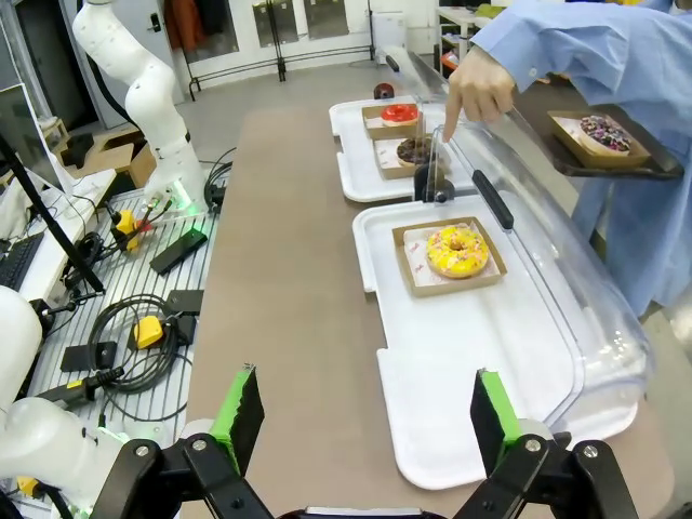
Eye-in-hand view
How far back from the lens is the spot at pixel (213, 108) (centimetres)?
357.5cm
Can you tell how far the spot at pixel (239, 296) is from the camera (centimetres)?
59.7cm
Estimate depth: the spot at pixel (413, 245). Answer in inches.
24.3in
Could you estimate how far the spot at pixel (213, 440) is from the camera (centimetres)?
9.4cm
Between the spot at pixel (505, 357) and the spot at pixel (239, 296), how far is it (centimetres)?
40.1cm
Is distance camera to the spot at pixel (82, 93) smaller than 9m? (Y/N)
Y
